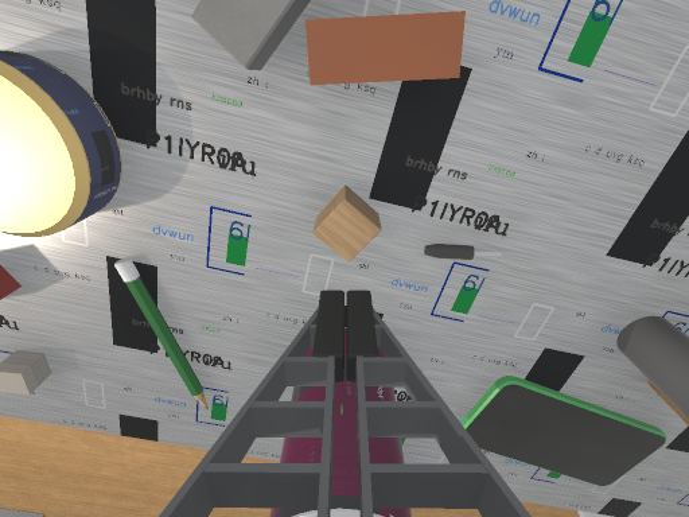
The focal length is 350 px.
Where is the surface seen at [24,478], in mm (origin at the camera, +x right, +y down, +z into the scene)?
(-1773, 1220, 1946)

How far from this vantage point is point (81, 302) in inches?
9.38

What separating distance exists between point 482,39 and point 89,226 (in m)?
0.24

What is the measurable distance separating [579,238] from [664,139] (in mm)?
63

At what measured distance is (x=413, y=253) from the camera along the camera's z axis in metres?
0.22

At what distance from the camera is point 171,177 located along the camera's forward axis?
19.8cm

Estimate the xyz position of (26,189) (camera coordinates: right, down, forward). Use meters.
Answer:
(-0.151, -0.033, 0.166)

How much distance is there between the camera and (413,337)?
24.7cm

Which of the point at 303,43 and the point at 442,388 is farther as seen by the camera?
the point at 442,388

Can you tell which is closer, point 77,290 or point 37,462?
point 77,290

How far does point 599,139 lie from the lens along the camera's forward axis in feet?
0.61

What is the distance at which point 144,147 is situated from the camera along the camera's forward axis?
0.19 metres

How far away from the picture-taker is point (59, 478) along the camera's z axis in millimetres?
1941

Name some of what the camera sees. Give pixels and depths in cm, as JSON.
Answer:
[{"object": "block", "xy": [347, 224], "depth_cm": 18.1}, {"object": "can", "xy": [51, 150], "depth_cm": 15.8}, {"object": "pencil", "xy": [160, 327], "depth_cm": 23.7}, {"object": "plug", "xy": [458, 252], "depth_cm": 20.7}, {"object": "phone", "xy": [559, 432], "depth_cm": 27.9}]

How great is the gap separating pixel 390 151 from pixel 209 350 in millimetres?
188

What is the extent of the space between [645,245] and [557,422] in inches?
5.85

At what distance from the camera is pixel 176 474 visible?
190.6 cm
